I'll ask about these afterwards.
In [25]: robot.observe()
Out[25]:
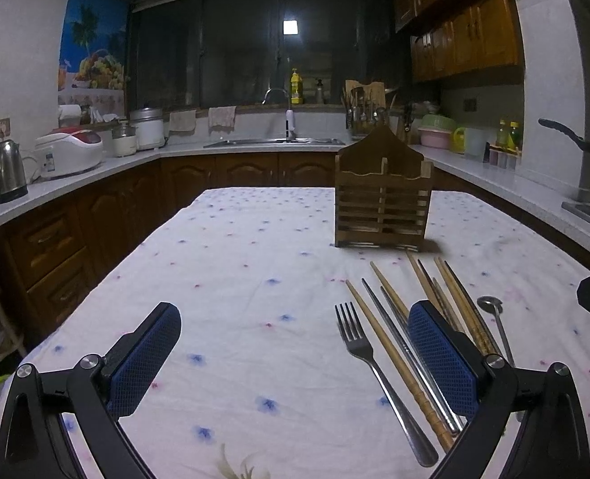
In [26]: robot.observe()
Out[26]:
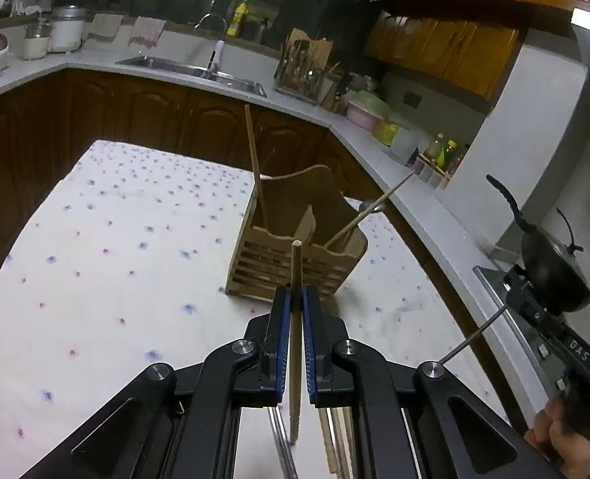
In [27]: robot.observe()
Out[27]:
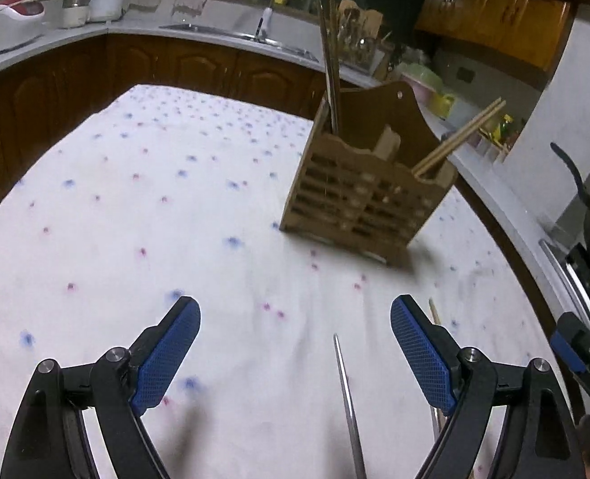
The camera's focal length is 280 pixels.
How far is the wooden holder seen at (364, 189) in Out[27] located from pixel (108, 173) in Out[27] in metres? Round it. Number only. 0.28
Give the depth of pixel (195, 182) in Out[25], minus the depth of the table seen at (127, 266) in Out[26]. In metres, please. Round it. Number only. 1.17
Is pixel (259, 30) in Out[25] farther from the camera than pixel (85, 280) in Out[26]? Yes
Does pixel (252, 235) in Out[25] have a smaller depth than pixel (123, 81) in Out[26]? Yes
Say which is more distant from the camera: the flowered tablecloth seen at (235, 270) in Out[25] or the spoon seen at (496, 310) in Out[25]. flowered tablecloth
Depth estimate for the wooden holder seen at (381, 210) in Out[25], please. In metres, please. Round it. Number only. 0.39
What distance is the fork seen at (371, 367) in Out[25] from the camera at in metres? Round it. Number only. 0.21
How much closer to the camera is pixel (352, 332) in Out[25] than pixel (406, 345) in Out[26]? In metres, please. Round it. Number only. 0.15
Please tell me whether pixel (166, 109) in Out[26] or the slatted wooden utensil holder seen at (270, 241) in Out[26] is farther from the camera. pixel (166, 109) in Out[26]
